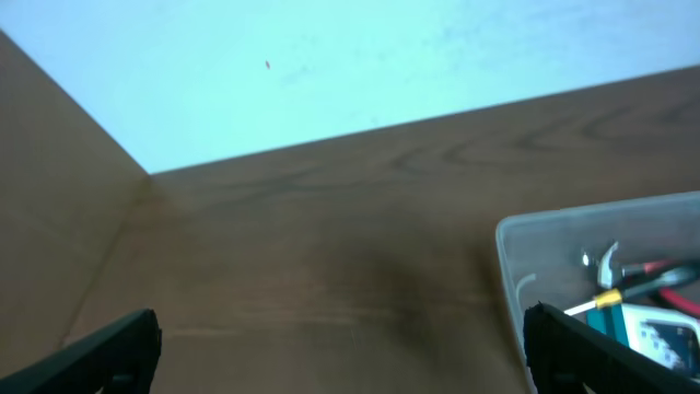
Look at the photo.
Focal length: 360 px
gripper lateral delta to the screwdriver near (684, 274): 31.9 centimeters right
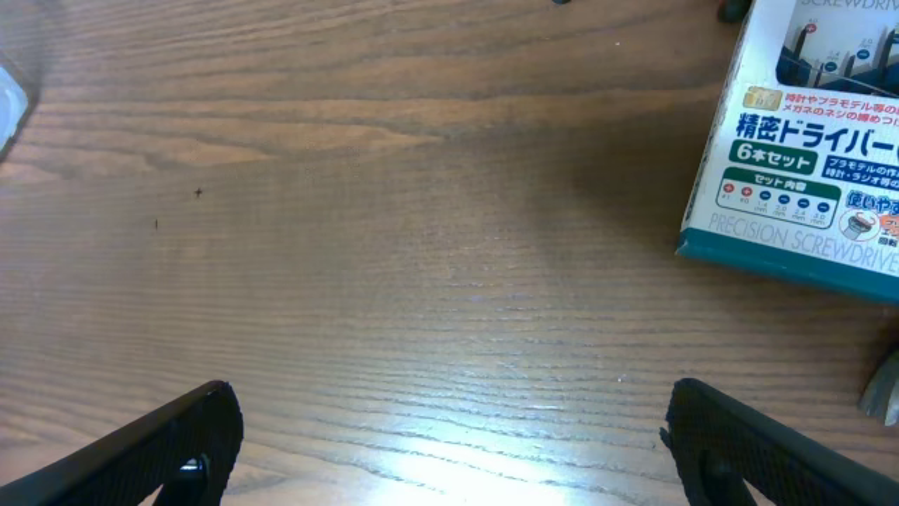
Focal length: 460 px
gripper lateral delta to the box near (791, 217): 13.0 centimeters right
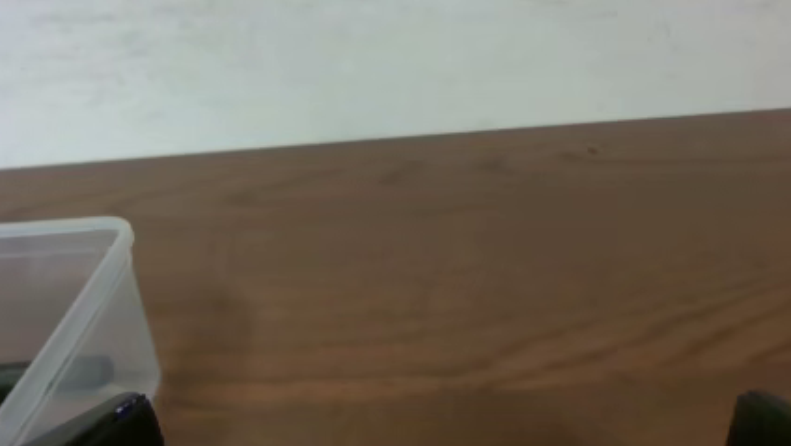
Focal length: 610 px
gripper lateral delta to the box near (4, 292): 23.0 centimeters left
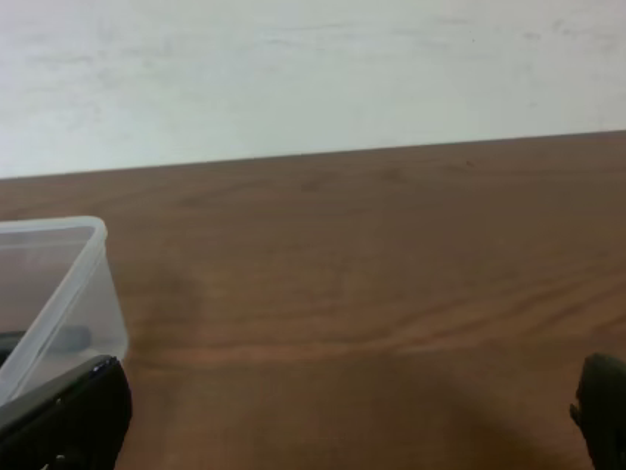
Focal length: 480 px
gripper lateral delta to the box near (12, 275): 22.4 centimeters left
